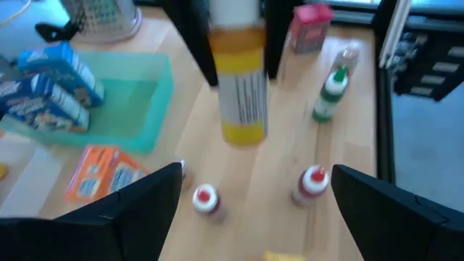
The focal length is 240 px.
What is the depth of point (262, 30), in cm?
11.8
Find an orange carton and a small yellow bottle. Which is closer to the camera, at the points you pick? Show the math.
Orange carton: pixel (109, 170), depth ≈ 27.9 cm
Small yellow bottle: pixel (237, 33), depth ≈ 11.6 cm
Depths: 11.6 < 27.9
Closer to the camera: small yellow bottle
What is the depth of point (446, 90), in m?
0.58
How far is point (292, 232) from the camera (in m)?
0.34
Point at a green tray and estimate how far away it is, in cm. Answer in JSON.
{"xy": [134, 75], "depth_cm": 49.5}
